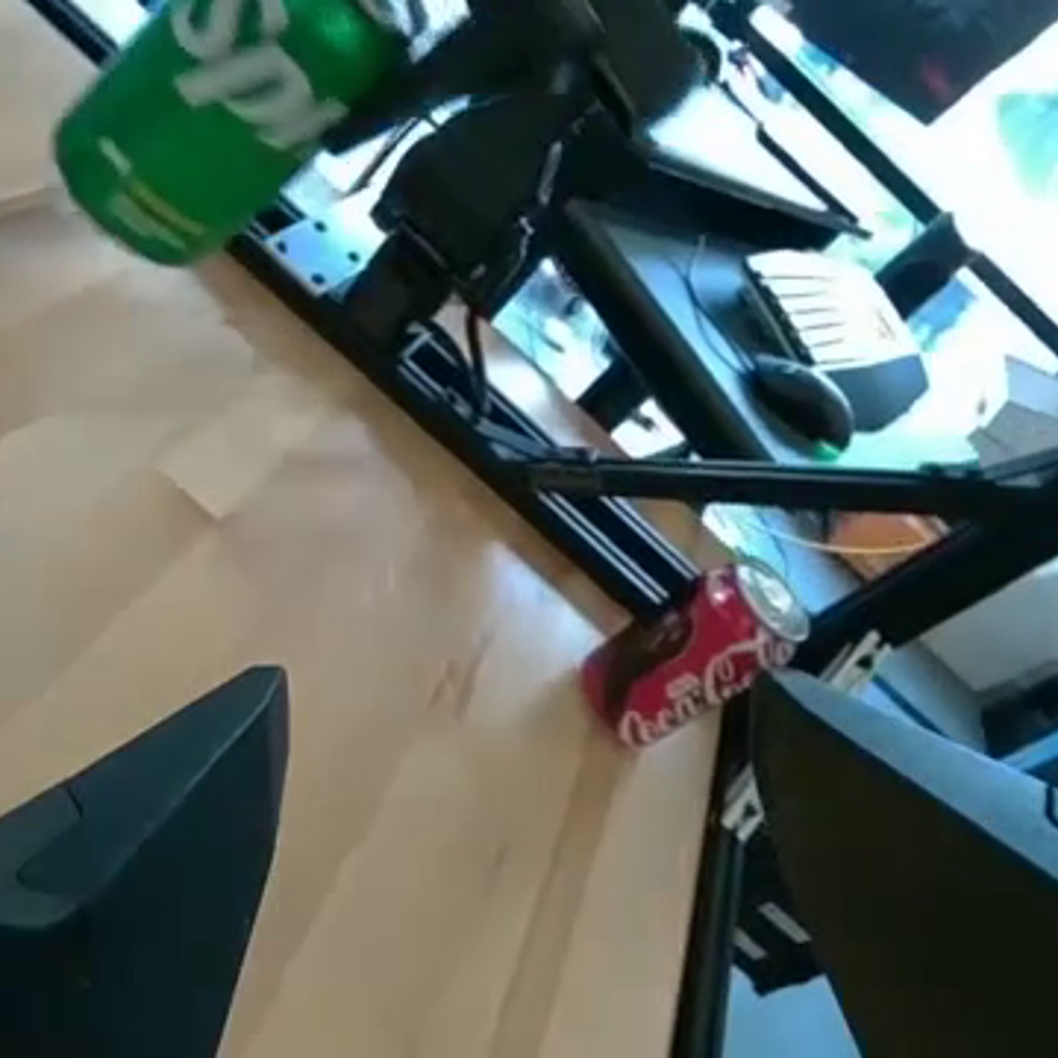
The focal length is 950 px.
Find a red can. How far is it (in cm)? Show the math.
Location: (692, 656)
Opposite edges: (599, 713), (790, 591)
Size in pixels = √((790 - 599)² + (713 - 591)²) = 227 px
Physical size ≈ 12.6 cm
Depth = focal length × physical size / size in pixels = 950 × 12.6 / 227 = 52.7 cm
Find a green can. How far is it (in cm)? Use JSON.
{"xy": [189, 133], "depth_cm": 28.7}
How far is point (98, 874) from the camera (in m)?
0.06
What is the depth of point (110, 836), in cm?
6.5
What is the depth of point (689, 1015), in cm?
47.2
